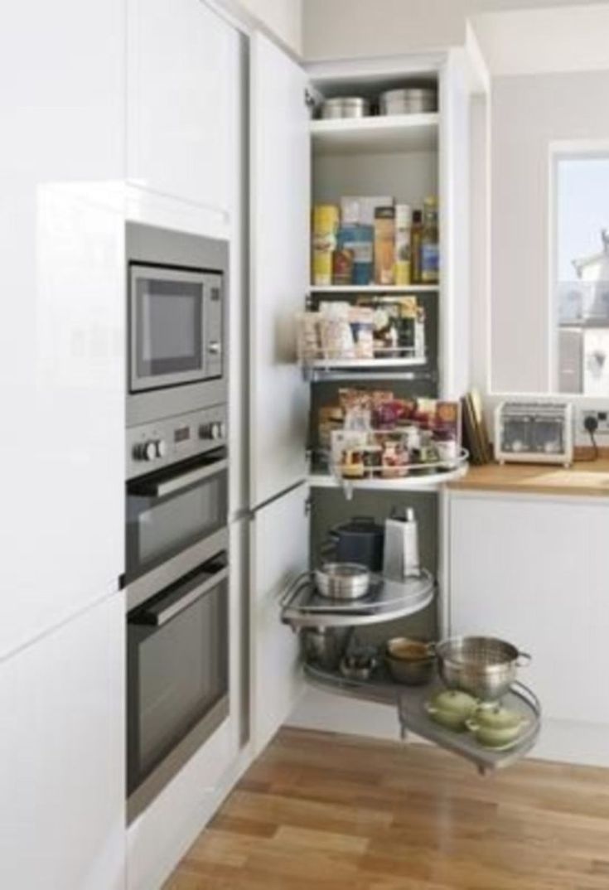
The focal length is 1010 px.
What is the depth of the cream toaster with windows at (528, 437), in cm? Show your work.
Opposite edges: (494, 433), (572, 433)
True span: about 25.1 cm
Span in the image = 572 - 494 = 78 px
Distance from the camera = focal length * true span / span in the image = 1010 * 25.1 / 78 = 325.0 cm
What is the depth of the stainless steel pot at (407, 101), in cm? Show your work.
Opposite edges: (378, 103), (436, 99)
True span: about 16.9 cm
Span in the image = sqrt((436 - 378)^2 + (103 - 99)^2) = 58 px
Distance from the camera = focal length * true span / span in the image = 1010 * 16.9 / 58 = 294.3 cm
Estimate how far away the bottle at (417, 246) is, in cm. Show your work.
Opposite edges: (417, 209), (415, 284)
True span: about 22.7 cm
Span in the image = sqrt((417 - 415)^2 + (284 - 209)^2) = 75 px
Distance from the camera = focal length * true span / span in the image = 1010 * 22.7 / 75 = 305.7 cm
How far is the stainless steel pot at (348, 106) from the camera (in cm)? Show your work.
Opposite edges: (321, 109), (369, 106)
True span: about 14.3 cm
Span in the image = sqrt((369 - 321)^2 + (109 - 106)^2) = 48 px
Distance from the camera = focal length * true span / span in the image = 1010 * 14.3 / 48 = 300.9 cm
